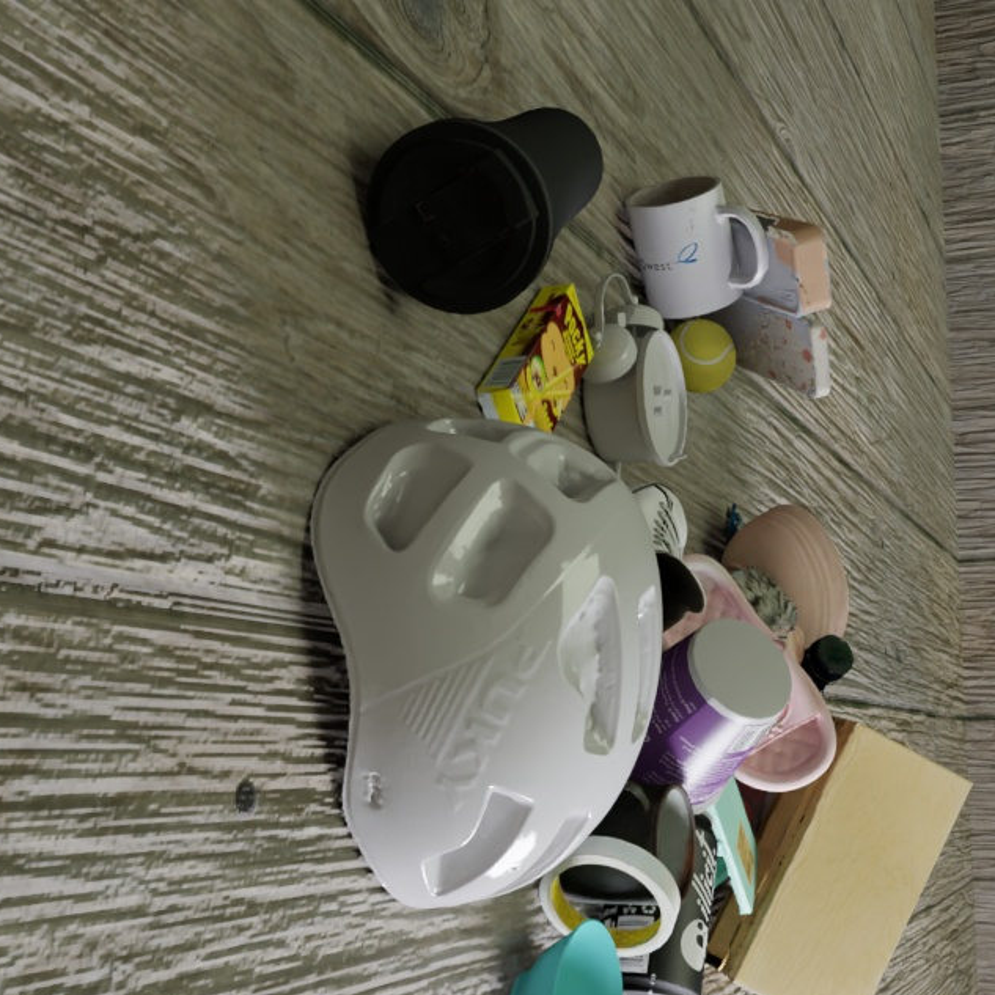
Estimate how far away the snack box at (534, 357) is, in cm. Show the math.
Opposite edges: (574, 285), (491, 419)
Physical size parallel to the image plane: about 10.9 cm
Size in pixels = sqrt((574 - 491)^2 + (419 - 285)^2) = 158 px
Focal length: about 1440 px
Distance = focal length * physical size / size in pixels = 1440 * 10.9 / 158 = 99.3 cm
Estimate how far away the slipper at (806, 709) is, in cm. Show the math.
Opposite edges: (687, 557), (803, 787)
Physical size parallel to the image plane: about 21.4 cm
Size in pixels = sqrt((803 - 687)^2 + (787 - 557)^2) = 258 px
Distance = focal length * physical size / size in pixels = 1440 * 21.4 / 258 = 119.4 cm
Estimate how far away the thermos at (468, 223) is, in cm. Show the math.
Opposite edges: (365, 190), (598, 190)
Physical size parallel to the image plane: about 14.2 cm
Size in pixels = 598 - 365 = 233 px
Distance = focal length * physical size / size in pixels = 1440 * 14.2 / 233 = 87.8 cm
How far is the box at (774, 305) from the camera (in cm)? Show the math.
Opposite edges: (774, 214), (772, 381)
Physical size parallel to the image plane: about 14.8 cm
Size in pixels = sqrt((774 - 772)^2 + (381 - 214)^2) = 167 px
Distance = focal length * physical size / size in pixels = 1440 * 14.8 / 167 = 127.6 cm
